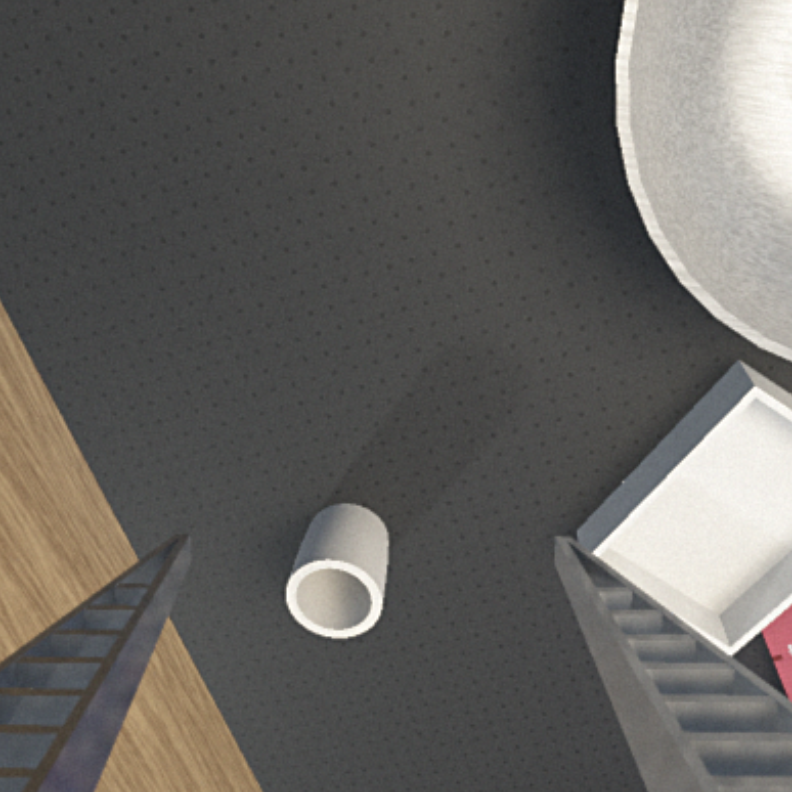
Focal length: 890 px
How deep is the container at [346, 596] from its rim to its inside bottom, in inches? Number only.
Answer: 1.5
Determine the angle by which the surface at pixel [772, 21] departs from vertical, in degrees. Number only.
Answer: 82
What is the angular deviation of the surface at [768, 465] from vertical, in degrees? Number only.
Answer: 90
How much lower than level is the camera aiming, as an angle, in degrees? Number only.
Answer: 63
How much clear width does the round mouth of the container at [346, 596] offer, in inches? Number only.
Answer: 1.1
